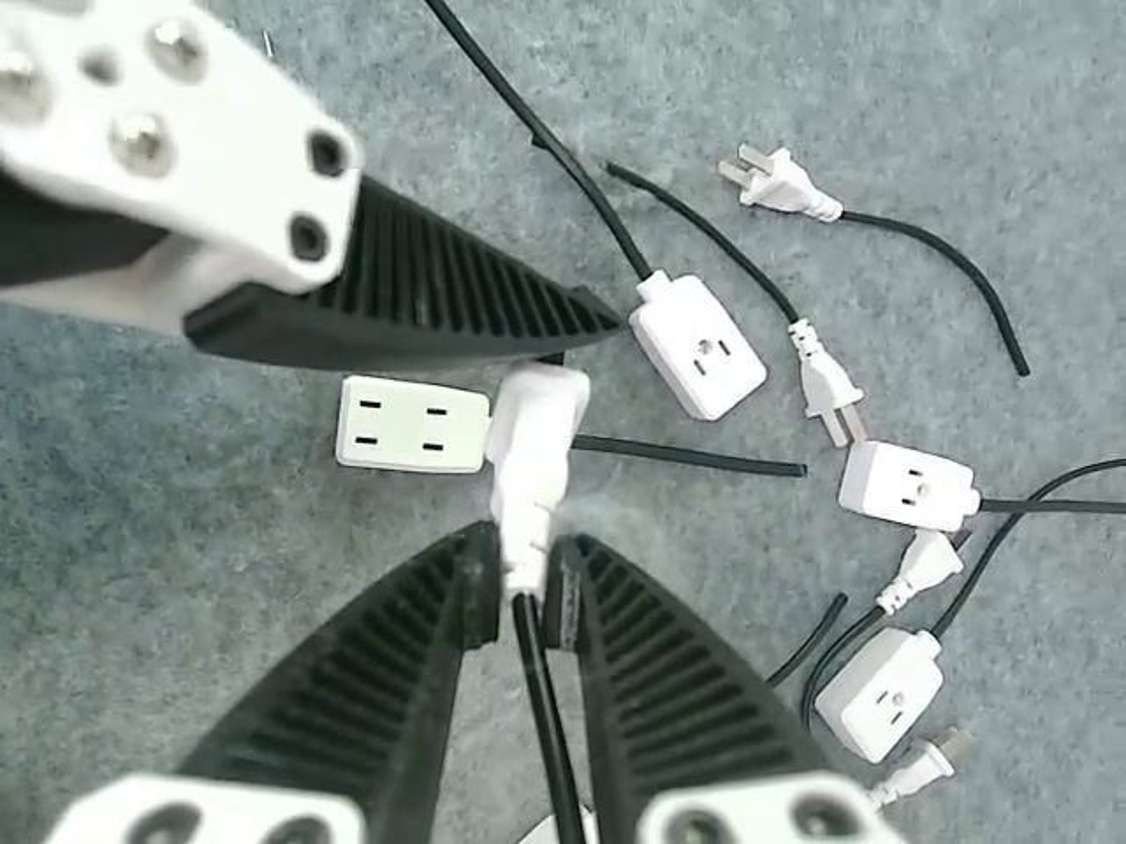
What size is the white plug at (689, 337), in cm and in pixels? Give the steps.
Actual size ≈ 5.7 cm
Endpoints: (647, 278), (736, 403)
Size in pixels = √((736 − 647)² + (403 − 278)²) = 153 px
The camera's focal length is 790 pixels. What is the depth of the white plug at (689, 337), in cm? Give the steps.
Distance = focal length × actual size ÷ size in pixels = 790 × 5.7 ÷ 153 = 29.4 cm
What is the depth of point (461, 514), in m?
0.29
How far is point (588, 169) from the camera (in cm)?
29.6
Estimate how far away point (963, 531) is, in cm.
34.6
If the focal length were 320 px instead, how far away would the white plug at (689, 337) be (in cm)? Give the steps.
Distance = focal length × actual size ÷ size in pixels = 320 × 5.7 ÷ 153 = 11.9 cm
